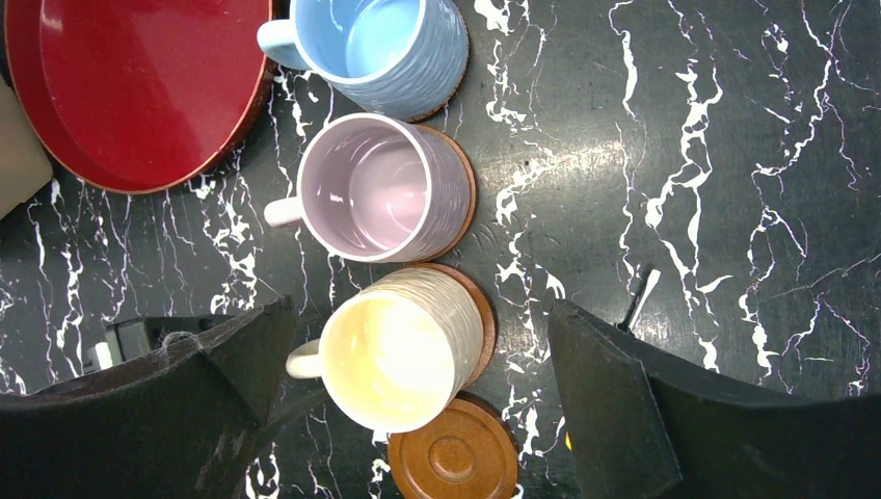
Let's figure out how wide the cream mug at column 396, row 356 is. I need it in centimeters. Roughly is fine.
12
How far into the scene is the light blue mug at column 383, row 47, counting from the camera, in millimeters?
339
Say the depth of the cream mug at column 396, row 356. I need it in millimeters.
311
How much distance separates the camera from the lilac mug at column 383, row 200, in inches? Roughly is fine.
14
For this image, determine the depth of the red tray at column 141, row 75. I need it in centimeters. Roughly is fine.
43
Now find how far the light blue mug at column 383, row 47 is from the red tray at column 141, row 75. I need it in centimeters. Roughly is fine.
26
